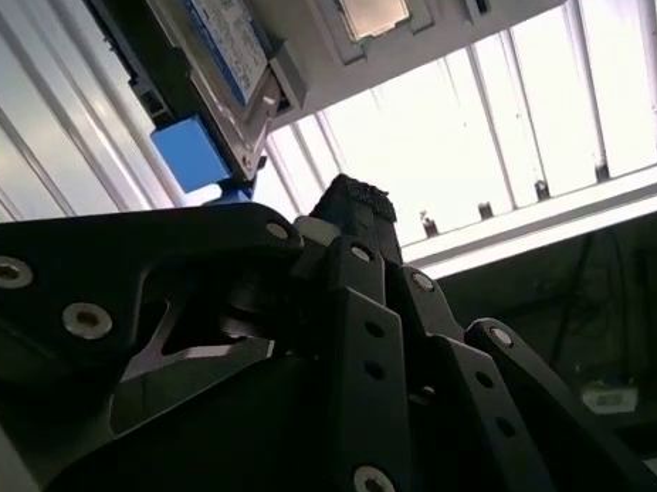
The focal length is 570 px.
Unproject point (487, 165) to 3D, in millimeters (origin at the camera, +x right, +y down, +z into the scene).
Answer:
(107, -54, 381)

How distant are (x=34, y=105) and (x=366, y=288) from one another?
0.343 m

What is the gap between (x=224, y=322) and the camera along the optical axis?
10.7cm

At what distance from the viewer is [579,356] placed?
59.94 inches

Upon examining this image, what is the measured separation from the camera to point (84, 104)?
0.366 meters

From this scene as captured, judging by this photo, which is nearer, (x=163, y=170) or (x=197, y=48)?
(x=197, y=48)

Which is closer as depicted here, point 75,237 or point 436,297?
point 75,237

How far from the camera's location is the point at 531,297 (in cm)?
142.9

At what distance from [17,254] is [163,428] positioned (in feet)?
0.104

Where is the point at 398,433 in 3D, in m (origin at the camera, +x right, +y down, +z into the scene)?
(0.009, 0.025, 0.074)

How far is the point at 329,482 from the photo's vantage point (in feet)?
0.204

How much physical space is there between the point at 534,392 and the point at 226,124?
15.2 centimetres

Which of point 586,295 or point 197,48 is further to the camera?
point 586,295

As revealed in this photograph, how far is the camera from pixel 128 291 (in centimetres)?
8.0

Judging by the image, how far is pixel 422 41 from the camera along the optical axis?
0.329 meters

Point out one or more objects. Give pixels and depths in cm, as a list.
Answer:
- disk [202,29]: 22.3 cm

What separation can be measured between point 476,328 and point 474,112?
0.269 meters

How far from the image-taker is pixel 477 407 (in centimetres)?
8.6
